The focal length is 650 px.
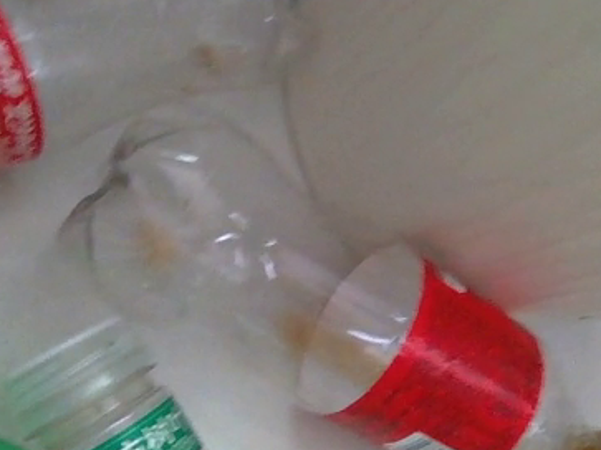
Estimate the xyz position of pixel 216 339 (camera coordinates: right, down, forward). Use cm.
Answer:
(-3.0, 4.2, 24.0)

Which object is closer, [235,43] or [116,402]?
[116,402]

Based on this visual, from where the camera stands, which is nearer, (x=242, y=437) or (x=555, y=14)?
(x=555, y=14)

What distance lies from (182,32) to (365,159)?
8.2cm

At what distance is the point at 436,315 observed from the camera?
21.4 centimetres

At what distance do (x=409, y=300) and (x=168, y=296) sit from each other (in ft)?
0.257

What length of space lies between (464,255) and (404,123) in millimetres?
54

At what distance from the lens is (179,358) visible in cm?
23.5

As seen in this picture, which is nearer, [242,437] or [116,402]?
[116,402]

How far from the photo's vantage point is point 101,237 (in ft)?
0.676

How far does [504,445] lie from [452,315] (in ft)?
0.172

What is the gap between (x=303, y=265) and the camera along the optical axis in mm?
227

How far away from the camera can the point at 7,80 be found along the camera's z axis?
0.184 metres

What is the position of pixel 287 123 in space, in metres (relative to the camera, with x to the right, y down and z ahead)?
(-0.005, -0.044, 0.290)

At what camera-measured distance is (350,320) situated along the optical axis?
0.218m

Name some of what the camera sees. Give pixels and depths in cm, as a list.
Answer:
- bin wall (562, 73): 17.0 cm

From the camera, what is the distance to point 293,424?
0.817 feet

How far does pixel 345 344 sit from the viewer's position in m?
0.216
